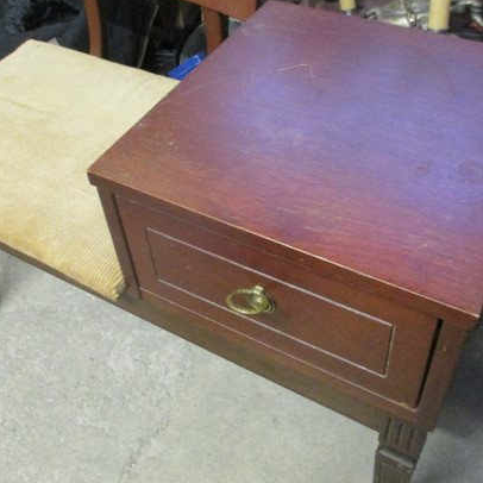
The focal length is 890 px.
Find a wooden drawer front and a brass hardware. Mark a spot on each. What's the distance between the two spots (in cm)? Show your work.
Wooden drawer front: pixel (296, 296), depth ≈ 84.8 cm
Brass hardware: pixel (250, 301), depth ≈ 88.6 cm
Difference across the image ≈ 4.5 cm
Depth difference = 88.6 - 84.8 = 3.8 cm
Distance = sqrt(difference across the image^2 + depth difference^2) = sqrt(4.5^2 + 3.8^2) = 5.9 cm
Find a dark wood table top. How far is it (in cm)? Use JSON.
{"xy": [355, 148], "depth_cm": 88.3}
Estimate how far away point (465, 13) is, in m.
1.610
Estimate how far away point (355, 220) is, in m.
0.813
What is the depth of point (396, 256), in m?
0.781
